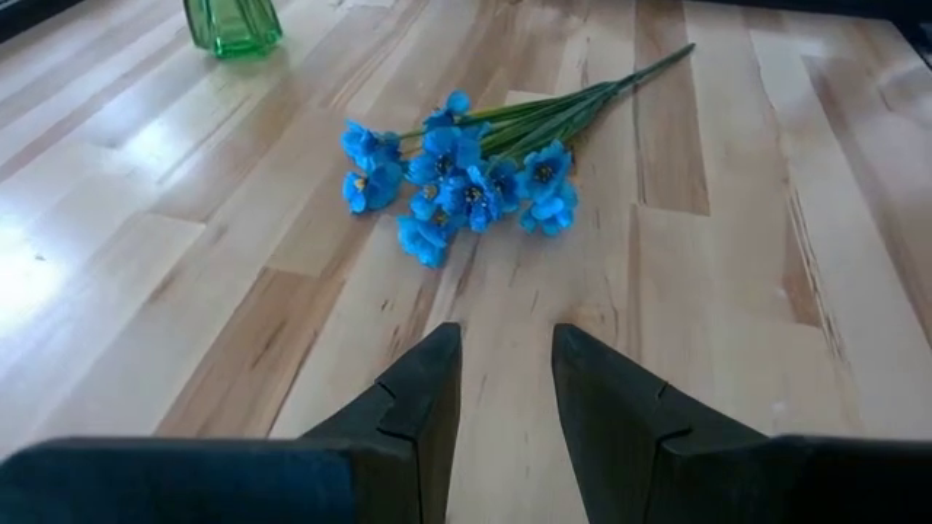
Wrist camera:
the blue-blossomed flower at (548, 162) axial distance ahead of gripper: 146mm
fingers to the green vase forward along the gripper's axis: 281mm
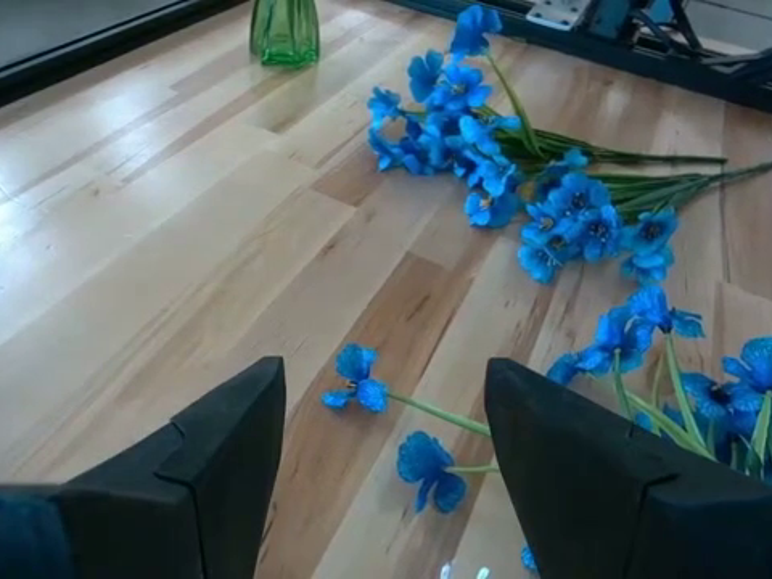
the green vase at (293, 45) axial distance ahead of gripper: 416mm
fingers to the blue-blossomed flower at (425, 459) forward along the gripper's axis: 79mm
